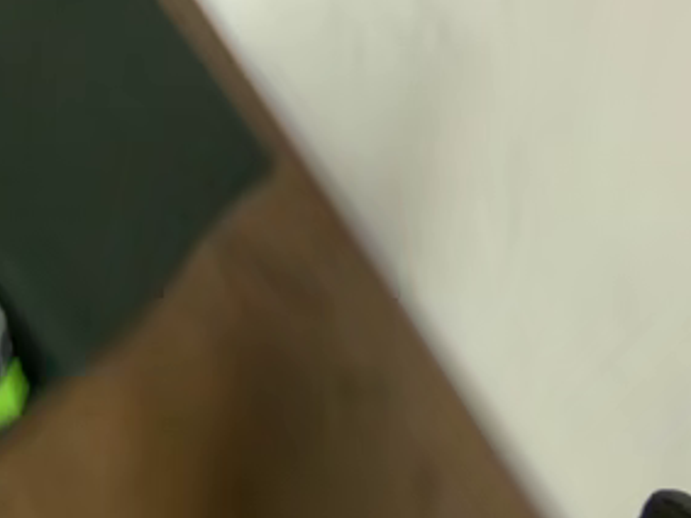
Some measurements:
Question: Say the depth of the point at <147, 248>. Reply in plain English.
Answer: From the viewpoint of this photo, the point at <147, 248> is 45.8cm away.

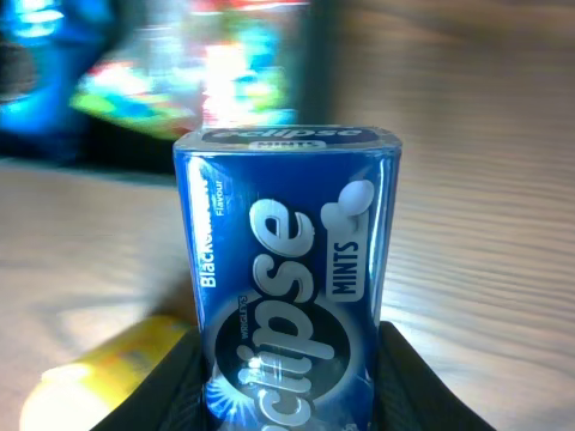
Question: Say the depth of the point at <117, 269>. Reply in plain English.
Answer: From the viewpoint of this photo, the point at <117, 269> is 27.7cm away.

